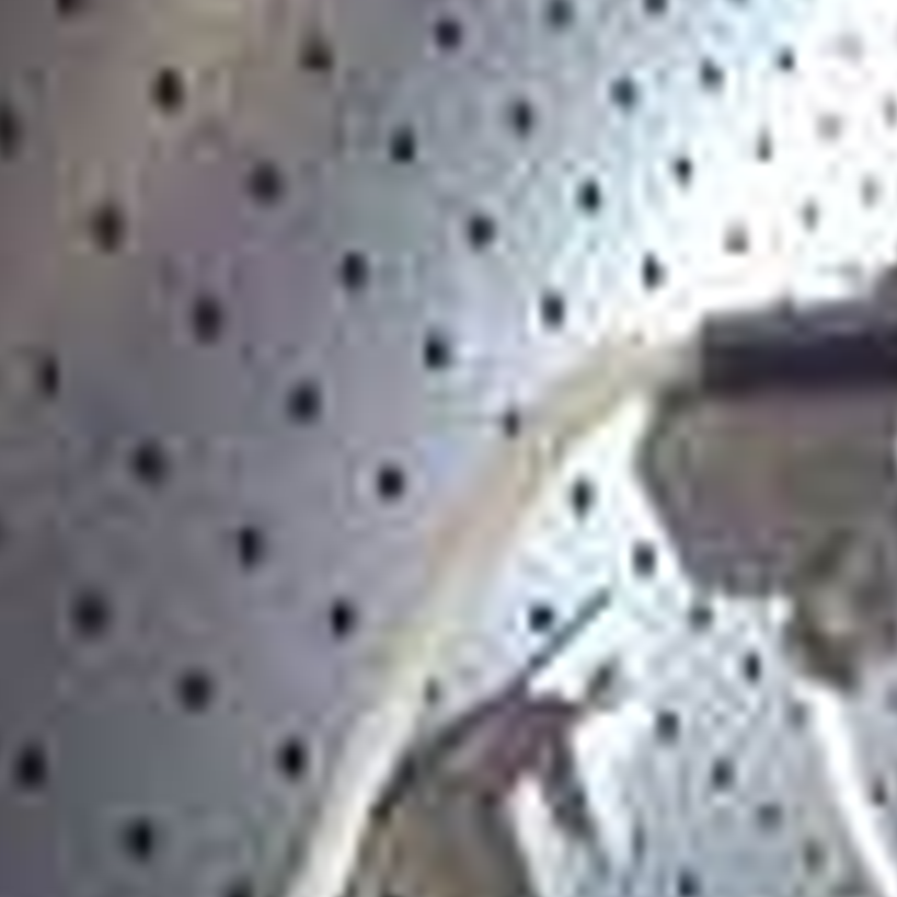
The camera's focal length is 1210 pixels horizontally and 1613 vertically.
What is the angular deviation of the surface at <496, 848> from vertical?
1°
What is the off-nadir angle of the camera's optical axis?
36°
